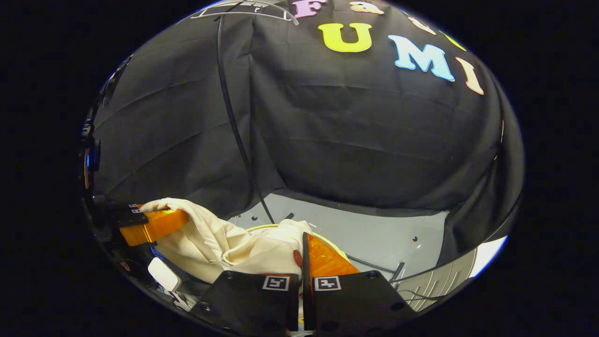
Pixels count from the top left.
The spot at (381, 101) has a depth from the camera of 58.3 centimetres.
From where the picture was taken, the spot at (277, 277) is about 6.6 centimetres away.
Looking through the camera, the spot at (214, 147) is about 70.8 centimetres away.
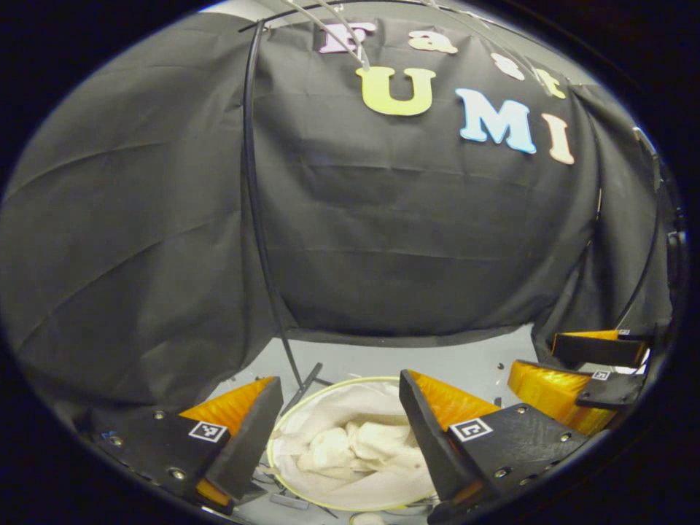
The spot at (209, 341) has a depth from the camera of 82.0 centimetres.
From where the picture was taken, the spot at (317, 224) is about 83.9 centimetres away.
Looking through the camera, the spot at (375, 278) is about 95.9 centimetres away.
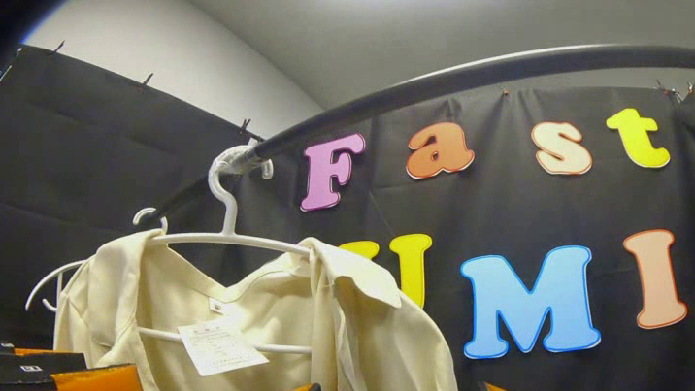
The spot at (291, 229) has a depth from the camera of 114.0 centimetres.
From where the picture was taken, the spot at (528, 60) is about 13.9 centimetres away.
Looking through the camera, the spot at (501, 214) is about 78.1 centimetres away.
